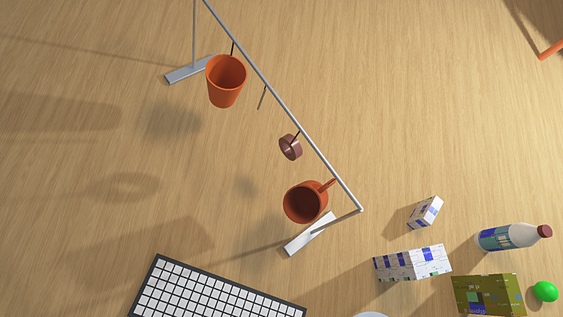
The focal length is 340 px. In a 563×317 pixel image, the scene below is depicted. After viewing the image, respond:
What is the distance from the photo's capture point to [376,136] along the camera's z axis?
1003mm

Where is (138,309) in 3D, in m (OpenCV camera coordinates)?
(-0.289, 0.304, 0.684)

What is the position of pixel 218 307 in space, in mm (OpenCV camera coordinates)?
(-135, 318, 721)

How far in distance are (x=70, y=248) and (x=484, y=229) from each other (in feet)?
3.507

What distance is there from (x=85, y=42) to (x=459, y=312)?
3.903ft

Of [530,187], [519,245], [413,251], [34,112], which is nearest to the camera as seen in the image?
[413,251]

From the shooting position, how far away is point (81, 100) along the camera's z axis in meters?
0.821

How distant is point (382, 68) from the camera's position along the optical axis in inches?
43.58

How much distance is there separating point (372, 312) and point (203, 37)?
0.857m

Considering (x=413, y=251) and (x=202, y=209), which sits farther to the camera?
(x=202, y=209)

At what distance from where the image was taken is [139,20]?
3.083ft

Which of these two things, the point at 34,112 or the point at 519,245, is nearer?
the point at 34,112

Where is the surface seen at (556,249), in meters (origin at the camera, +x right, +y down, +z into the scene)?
(0.833, 0.275, 1.024)

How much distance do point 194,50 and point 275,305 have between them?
0.637m

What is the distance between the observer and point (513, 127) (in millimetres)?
1162

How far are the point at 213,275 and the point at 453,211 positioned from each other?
69.9cm

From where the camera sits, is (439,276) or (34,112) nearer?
(34,112)

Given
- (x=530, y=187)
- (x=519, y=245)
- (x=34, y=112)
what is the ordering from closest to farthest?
1. (x=34, y=112)
2. (x=519, y=245)
3. (x=530, y=187)

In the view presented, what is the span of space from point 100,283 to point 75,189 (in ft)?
0.699

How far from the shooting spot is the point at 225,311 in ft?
2.369

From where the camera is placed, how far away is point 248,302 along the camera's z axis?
29.14 inches

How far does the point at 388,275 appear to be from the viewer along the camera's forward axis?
2.647 ft

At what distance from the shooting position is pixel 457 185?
1.015 metres
